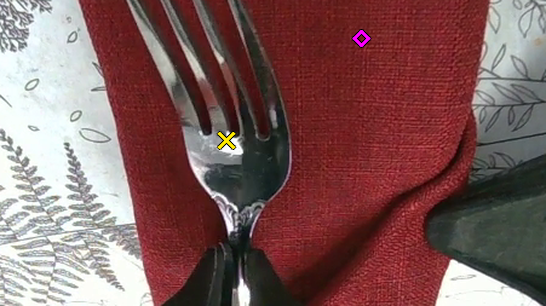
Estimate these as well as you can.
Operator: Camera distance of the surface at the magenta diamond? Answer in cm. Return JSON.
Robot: {"estimate_cm": 13.0}
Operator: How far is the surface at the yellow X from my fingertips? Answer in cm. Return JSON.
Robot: {"estimate_cm": 3.7}
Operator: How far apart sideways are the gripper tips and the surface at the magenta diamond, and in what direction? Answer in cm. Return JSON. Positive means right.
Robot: {"right_cm": 3.1}
